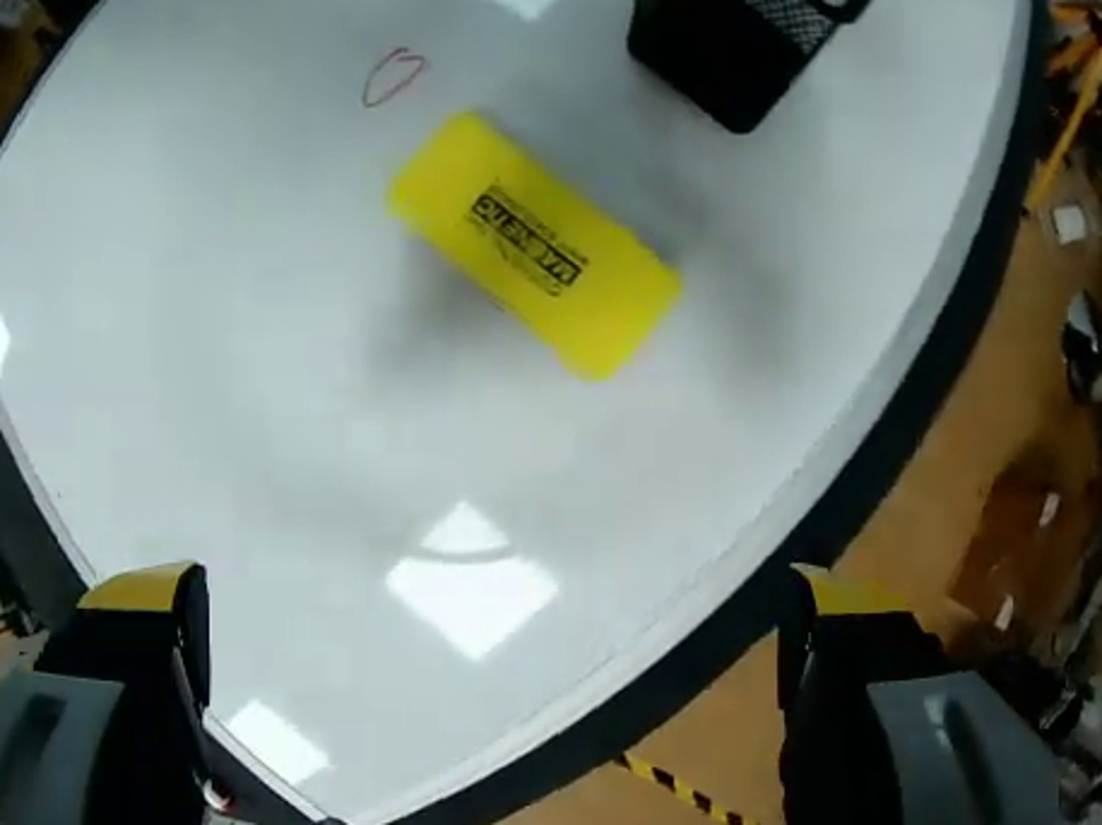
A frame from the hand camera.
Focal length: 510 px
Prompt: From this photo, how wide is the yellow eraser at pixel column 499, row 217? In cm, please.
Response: 4.8 cm

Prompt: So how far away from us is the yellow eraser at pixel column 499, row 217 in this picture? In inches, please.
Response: 7.0 in

